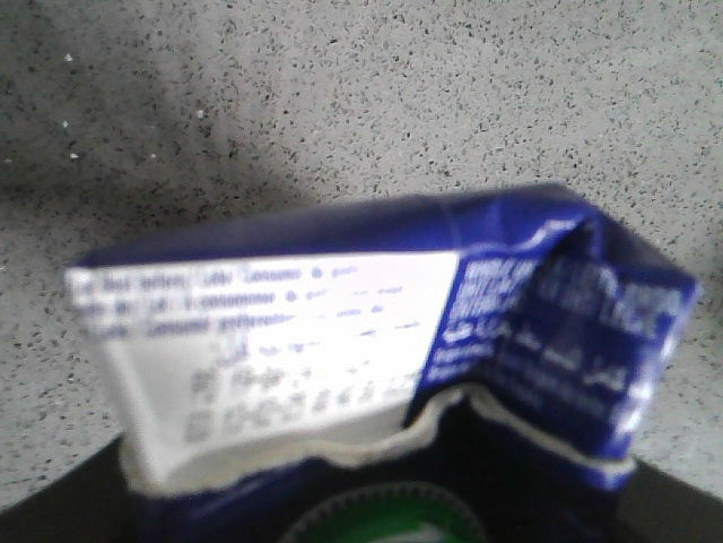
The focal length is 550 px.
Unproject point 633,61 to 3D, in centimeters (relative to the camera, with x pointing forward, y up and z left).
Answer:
(29.2, 9.6, -14.2)

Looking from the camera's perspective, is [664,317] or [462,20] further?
[462,20]

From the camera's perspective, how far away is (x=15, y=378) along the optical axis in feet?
0.744

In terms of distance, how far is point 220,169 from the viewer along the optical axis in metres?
0.244

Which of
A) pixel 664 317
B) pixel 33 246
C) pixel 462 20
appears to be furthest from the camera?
pixel 462 20

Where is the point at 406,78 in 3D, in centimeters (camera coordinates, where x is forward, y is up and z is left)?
(26.6, 8.0, -2.1)

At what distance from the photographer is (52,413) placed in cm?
22.9

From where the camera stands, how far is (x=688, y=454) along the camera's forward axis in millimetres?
289

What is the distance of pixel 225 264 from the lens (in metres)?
0.054

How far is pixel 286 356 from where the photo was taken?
6.1 cm

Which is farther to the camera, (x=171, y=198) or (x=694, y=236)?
(x=694, y=236)

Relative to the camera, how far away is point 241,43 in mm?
249

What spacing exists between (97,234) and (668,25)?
303 mm

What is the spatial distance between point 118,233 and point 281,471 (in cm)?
19.7

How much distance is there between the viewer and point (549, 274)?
7.0 centimetres

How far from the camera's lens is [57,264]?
231 mm

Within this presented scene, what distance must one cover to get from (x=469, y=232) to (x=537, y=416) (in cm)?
2.5

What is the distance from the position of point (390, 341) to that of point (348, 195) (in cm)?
19.3

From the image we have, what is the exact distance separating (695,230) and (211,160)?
0.819 ft

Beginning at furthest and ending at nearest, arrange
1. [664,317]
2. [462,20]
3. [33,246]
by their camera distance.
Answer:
1. [462,20]
2. [33,246]
3. [664,317]

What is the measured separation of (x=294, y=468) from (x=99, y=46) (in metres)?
0.229

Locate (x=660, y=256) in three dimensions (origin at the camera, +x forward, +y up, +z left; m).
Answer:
(0.068, -0.001, -0.036)
